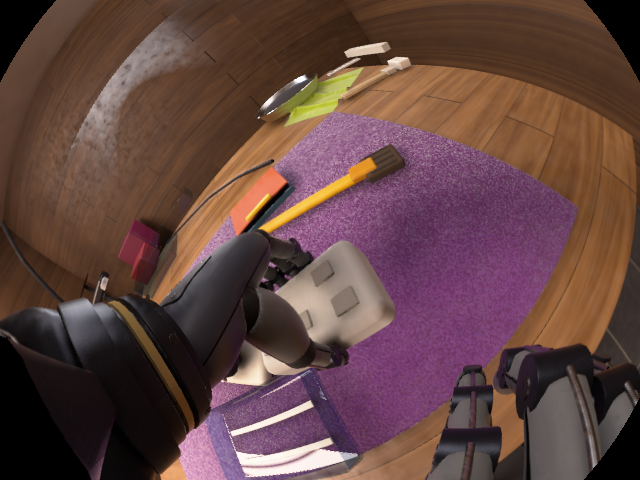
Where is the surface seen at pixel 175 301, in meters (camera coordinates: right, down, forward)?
(-0.059, 0.025, 0.071)

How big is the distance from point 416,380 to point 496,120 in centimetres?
54.3

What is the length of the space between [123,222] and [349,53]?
83.84 inches

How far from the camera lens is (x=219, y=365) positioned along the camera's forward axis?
0.210 ft

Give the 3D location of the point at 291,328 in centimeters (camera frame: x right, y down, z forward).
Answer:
(-1.4, 4.3, 9.9)

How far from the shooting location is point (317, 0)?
951mm

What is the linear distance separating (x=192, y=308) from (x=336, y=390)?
293 millimetres

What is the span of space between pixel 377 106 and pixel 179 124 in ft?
4.525

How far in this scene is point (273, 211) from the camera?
566 millimetres

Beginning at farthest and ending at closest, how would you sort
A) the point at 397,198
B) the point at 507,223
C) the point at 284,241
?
1. the point at 397,198
2. the point at 507,223
3. the point at 284,241

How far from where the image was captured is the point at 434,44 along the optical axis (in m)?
0.941

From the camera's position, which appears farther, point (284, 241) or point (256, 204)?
point (256, 204)

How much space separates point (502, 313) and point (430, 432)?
7.30 inches

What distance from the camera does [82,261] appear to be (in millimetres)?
1116

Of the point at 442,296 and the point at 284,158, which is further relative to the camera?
the point at 284,158

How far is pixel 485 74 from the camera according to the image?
1.266 feet

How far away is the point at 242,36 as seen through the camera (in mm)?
969

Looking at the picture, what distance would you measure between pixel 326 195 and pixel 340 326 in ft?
1.152

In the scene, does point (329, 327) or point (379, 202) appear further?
point (379, 202)

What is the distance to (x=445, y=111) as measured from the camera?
414 millimetres

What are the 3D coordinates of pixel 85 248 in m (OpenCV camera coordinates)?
(-2.116, 0.077, 1.099)

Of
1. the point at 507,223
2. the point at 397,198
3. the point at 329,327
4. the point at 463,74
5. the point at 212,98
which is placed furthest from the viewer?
the point at 212,98

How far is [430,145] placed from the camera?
381 mm
